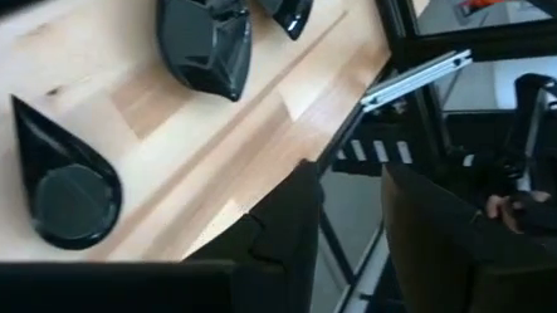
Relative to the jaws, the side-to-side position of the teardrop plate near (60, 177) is 14.9 centimetres left.
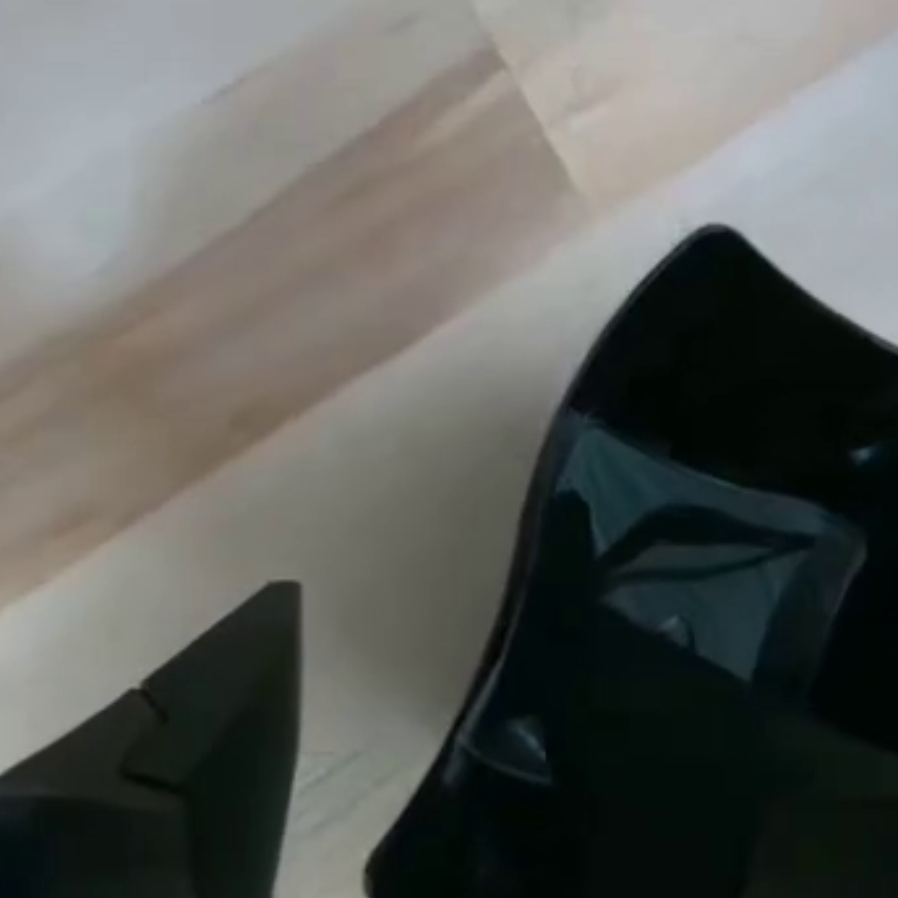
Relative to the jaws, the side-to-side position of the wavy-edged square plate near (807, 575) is 4.9 centimetres right.
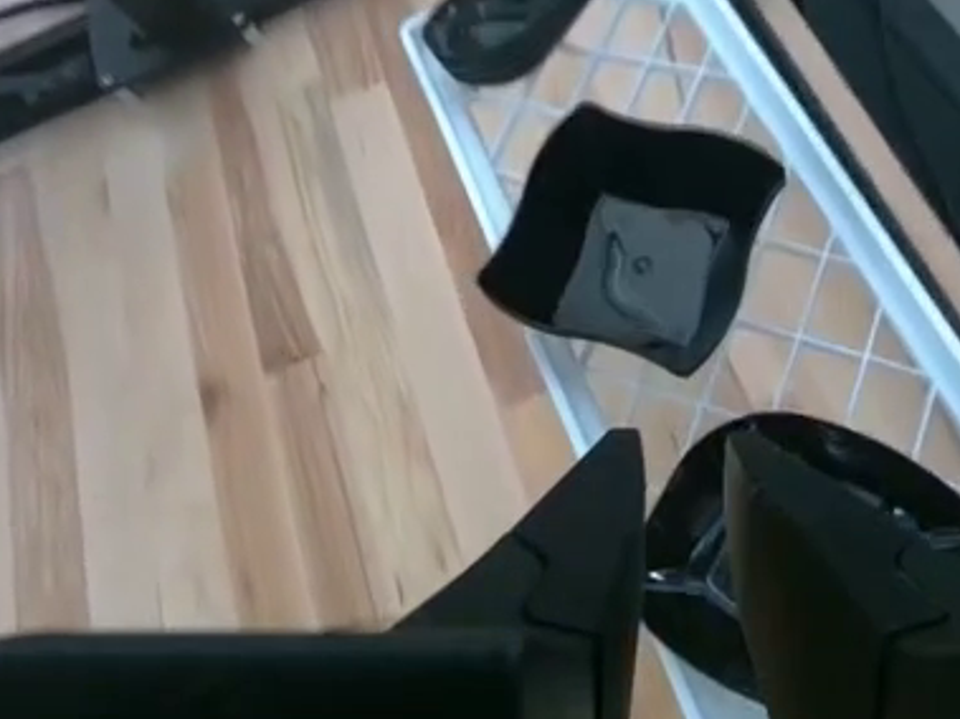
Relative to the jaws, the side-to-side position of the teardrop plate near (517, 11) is 5.0 centimetres left.
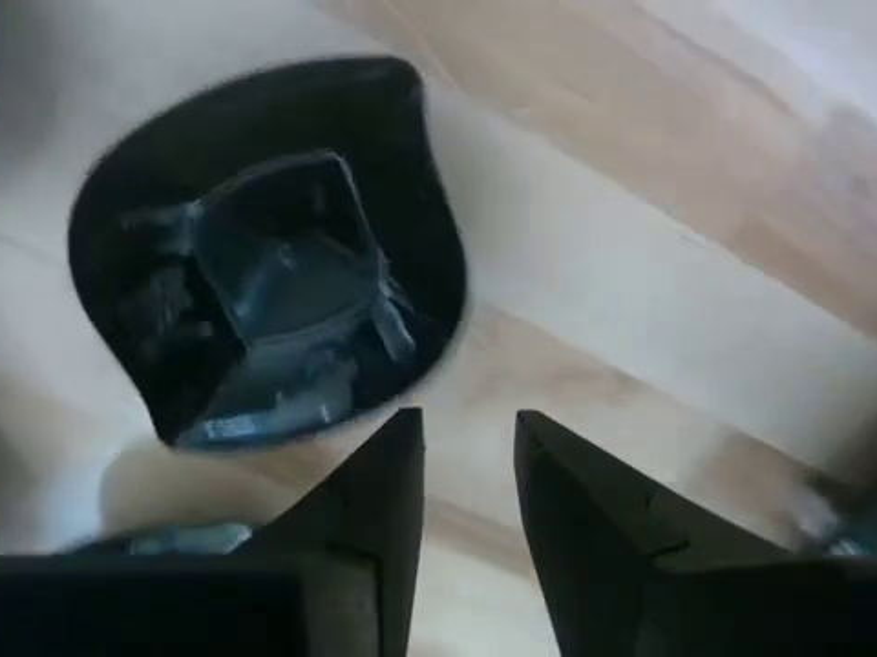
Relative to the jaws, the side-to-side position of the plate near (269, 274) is 4.1 centimetres left.
